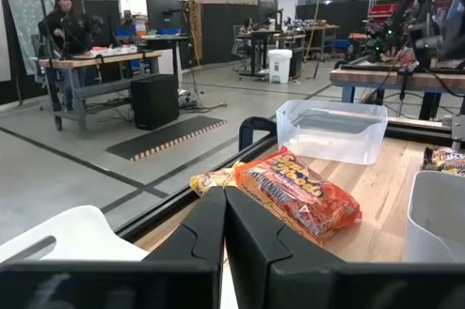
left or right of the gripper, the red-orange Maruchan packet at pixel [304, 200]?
The answer is right.
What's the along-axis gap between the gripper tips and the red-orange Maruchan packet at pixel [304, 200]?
About 22.3 cm, forward only.
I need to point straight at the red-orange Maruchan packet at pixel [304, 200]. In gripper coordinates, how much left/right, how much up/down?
The gripper should go 11.5 cm right and 12.7 cm down.
